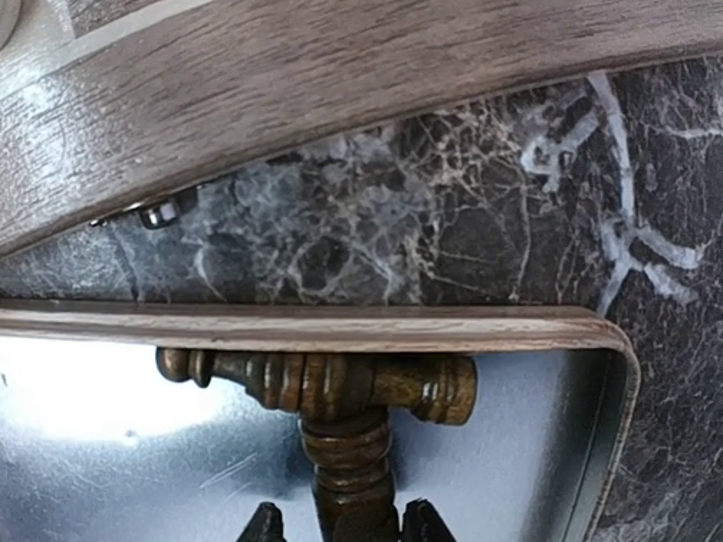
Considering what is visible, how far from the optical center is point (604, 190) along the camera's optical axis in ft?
0.31

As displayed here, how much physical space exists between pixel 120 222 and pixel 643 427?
0.430ft

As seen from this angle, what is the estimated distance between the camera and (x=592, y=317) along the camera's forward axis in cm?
9.1

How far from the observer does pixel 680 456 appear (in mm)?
112

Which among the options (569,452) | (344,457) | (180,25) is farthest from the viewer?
(569,452)

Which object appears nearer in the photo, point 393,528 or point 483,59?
point 483,59

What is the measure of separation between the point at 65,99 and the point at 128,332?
4.2 centimetres

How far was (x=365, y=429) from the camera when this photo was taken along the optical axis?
8.6 centimetres

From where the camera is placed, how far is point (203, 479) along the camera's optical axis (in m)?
0.10

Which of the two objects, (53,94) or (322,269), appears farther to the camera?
(322,269)

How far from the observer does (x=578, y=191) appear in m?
0.09

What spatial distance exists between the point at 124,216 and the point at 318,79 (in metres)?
0.05

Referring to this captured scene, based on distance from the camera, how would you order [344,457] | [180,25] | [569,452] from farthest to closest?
[569,452], [344,457], [180,25]

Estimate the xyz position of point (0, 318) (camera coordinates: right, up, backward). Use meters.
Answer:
(-0.073, -0.010, -0.081)

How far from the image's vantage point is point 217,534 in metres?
0.10

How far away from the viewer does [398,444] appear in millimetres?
102

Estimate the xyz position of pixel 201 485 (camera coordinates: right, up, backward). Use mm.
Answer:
(-36, -49, -101)

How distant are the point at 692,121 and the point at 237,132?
9.8 cm

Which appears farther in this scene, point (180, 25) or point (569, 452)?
point (569, 452)

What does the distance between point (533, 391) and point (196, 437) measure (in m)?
0.07

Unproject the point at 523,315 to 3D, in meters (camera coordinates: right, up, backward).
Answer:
(0.031, -0.008, -0.091)

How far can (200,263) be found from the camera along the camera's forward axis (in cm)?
9.1
